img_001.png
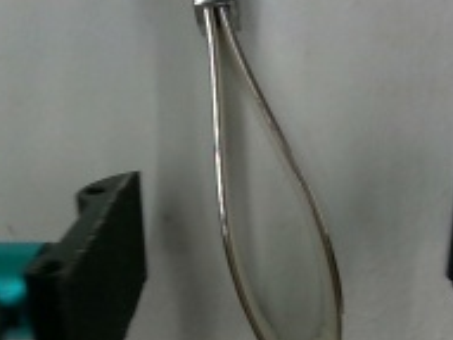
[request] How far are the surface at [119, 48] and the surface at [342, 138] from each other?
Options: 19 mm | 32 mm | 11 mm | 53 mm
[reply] 53 mm
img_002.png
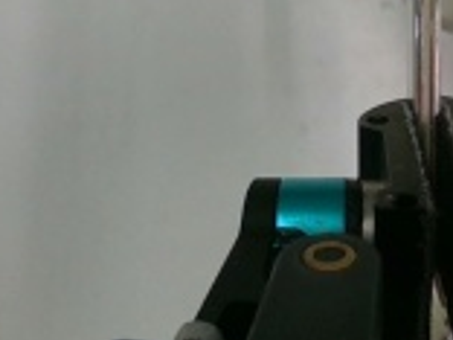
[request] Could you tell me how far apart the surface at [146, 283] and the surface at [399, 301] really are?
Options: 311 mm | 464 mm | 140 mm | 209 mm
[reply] 140 mm
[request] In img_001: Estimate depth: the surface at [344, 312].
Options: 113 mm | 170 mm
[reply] 113 mm
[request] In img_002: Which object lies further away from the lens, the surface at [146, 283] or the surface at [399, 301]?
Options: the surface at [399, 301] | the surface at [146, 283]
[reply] the surface at [146, 283]
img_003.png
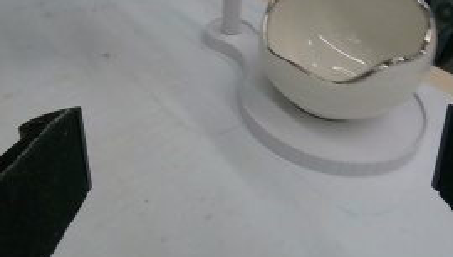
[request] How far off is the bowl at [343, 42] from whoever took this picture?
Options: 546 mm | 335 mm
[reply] 335 mm
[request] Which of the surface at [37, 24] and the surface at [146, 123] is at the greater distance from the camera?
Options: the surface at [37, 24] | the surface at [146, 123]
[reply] the surface at [37, 24]
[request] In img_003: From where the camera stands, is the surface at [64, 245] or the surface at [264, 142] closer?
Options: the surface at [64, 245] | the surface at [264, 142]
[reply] the surface at [64, 245]
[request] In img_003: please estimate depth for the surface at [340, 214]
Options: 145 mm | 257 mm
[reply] 257 mm
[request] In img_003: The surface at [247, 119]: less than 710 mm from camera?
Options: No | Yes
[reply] Yes
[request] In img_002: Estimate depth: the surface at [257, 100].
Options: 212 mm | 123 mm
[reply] 212 mm
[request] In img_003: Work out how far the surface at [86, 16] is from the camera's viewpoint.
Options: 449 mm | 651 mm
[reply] 449 mm
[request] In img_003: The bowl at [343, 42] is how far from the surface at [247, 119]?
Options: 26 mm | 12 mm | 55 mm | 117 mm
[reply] 117 mm
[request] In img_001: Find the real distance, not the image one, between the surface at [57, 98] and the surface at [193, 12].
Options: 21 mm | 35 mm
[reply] 35 mm
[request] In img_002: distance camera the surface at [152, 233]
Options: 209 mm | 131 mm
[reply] 209 mm
